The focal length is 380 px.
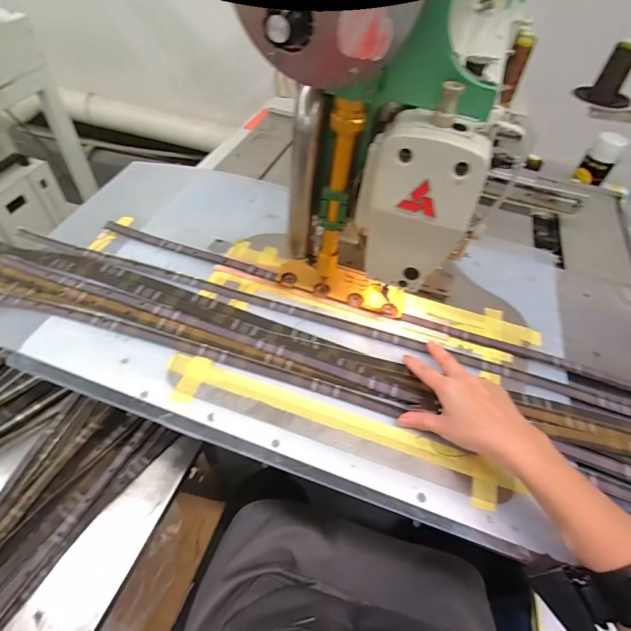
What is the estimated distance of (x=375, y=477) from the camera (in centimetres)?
39.0

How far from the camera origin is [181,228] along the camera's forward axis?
0.611m

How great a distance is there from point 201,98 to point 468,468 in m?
2.230

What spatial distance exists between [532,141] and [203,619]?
1.022 meters

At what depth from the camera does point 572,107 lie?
2.889ft

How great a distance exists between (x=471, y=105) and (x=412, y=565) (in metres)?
0.625

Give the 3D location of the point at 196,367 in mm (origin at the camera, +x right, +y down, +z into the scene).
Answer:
(-142, 62, 452)

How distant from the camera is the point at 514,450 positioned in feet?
1.121

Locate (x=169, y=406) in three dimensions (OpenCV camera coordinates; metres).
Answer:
(-0.164, 0.102, 0.425)

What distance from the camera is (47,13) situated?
1733 mm

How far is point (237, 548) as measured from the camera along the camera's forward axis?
569 millimetres

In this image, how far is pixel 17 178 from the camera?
125.7 cm

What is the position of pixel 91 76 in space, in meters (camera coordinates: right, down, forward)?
(-1.153, -1.231, 1.952)

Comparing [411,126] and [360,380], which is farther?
[360,380]

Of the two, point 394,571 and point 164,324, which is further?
point 394,571

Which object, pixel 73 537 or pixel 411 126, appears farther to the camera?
pixel 73 537

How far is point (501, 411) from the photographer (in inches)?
14.49

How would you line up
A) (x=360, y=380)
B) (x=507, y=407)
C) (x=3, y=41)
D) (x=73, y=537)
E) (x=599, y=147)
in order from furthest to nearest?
(x=3, y=41), (x=599, y=147), (x=73, y=537), (x=360, y=380), (x=507, y=407)

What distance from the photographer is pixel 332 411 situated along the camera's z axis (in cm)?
43.3

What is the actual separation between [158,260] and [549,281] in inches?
23.47

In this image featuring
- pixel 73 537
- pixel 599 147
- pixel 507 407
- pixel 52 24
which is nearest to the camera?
pixel 507 407

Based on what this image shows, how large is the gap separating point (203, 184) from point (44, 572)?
0.634 metres

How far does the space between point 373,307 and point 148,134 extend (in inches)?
84.64
